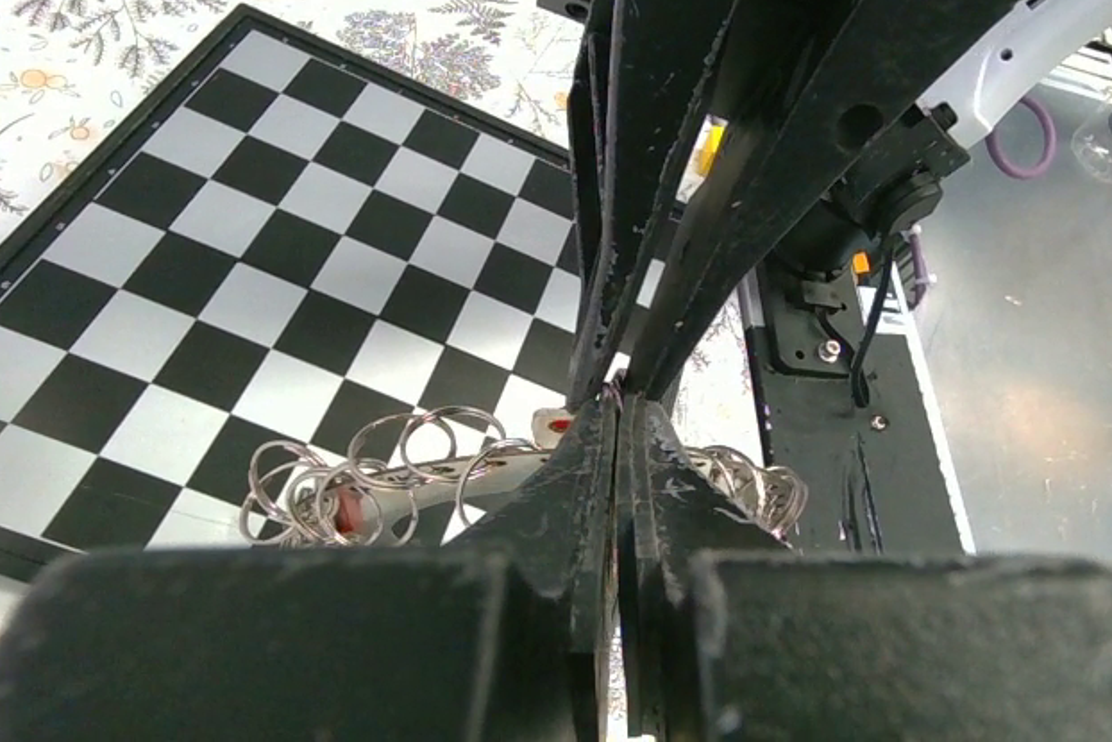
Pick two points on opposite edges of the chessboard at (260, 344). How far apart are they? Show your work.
True size ~ 31.7 cm
Opposite edges: (28, 577), (489, 116)
Size in the image = sqrt((489 - 28)**2 + (577 - 116)**2) = 652 px
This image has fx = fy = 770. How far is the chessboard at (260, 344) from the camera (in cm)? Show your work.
Distance from the camera = focal length * true size / size in the image = 770 * 31.7 / 652 = 37.4 cm
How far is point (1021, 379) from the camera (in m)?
0.544
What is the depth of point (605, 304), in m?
0.146
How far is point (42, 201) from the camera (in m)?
0.375
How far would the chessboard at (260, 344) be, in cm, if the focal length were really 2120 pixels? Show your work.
Distance from the camera = focal length * true size / size in the image = 2120 * 31.7 / 652 = 103.1 cm
